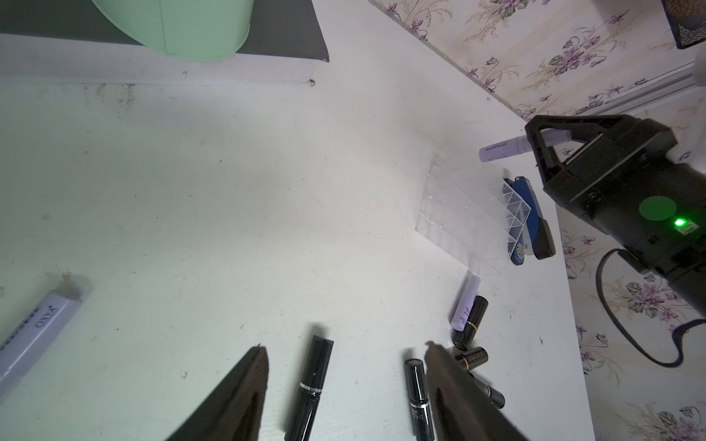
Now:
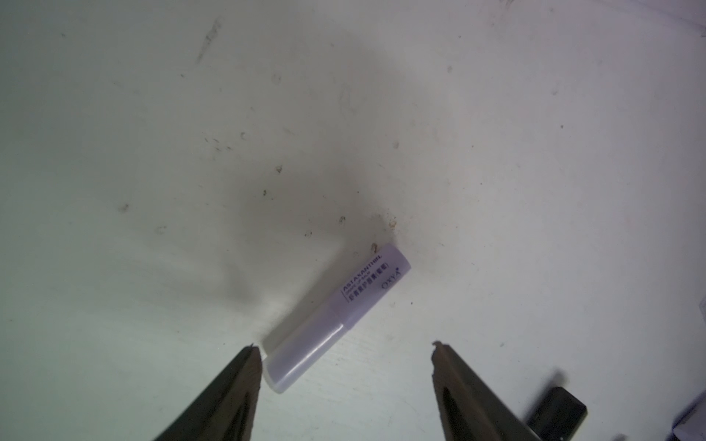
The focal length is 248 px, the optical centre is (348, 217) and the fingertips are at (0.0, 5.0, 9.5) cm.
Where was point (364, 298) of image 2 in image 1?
[18, 343]
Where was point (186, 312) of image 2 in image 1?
out of view
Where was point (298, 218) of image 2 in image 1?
out of view
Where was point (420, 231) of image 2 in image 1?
[104, 270]
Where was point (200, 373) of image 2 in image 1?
out of view
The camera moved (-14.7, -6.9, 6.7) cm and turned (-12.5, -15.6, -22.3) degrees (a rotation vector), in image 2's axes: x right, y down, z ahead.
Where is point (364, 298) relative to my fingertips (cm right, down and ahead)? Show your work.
Same point in image 1: (18, 343)
Lens distortion: small
Without the rotation = (18, 343) rotated by (12.5, 15.6, 22.3) degrees = (156, 175)
Parallax in x = 156 - 364 = -208 px
Pixels from centre = 156 - 348 = -192 px
Depth = (focal length * move right - pixels from centre * move ahead) / parallax = (248 * (-14.7) - (-192) * 6.7) / (-208) = (-3645.6 - (-1286.4)) / (-208) = -2359.2 / (-208) = 11.3 cm
Right of the camera: about 0.7 cm
Down from the camera: about 3.5 cm
From the fingertips = (right, down, depth) - fingertips = (0.7, 3.5, 11.3) - (0.0, 5.0, 9.5) = (0.7, -1.5, 1.8) cm
Would the fingertips close on that exact spot? no
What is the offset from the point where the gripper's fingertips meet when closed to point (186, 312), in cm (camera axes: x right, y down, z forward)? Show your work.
Same point in image 1: out of view, so can't triangulate
Depth by eye: about 10.9 cm
Right of the camera: about -7.1 cm
Down from the camera: about 3.9 cm
From the fingertips = (right, down, depth) - fingertips = (-7.1, 3.9, 10.9) - (0.0, 5.0, 9.5) = (-7.1, -1.1, 1.4) cm
Would the fingertips close on that exact spot? no
